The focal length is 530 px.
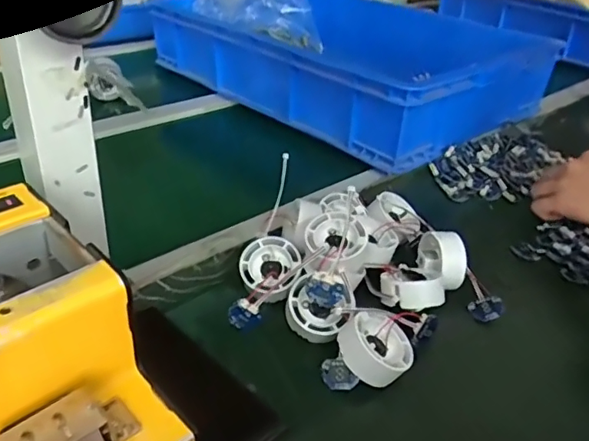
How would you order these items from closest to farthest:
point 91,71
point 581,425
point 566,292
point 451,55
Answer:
point 581,425
point 566,292
point 91,71
point 451,55

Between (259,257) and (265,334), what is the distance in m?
0.071

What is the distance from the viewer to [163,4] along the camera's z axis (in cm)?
94.1

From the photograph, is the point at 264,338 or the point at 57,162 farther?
the point at 264,338

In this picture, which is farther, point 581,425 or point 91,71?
point 91,71

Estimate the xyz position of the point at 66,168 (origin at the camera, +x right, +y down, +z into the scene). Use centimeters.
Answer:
(-15.9, -3.6, 36.7)

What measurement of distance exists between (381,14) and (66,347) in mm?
910

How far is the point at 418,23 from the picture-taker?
969 mm

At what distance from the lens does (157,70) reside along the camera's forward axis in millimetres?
1036

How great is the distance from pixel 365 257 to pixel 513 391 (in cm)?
16.1

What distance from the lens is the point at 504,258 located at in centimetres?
56.5

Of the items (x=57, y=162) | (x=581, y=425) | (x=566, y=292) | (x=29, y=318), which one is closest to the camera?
(x=29, y=318)

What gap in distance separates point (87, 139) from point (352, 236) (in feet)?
0.748

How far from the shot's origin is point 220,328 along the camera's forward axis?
441mm

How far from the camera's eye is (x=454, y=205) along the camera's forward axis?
2.111 feet

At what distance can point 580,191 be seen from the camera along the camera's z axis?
54.6cm

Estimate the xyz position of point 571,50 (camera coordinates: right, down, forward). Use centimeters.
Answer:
(61.4, -37.8, 118.4)

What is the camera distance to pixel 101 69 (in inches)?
33.23

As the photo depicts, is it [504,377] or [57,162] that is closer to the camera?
[57,162]

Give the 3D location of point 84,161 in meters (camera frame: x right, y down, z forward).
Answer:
(-0.148, -0.042, 0.374)

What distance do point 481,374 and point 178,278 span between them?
269 millimetres

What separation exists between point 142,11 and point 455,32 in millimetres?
559

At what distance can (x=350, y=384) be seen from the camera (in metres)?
0.395
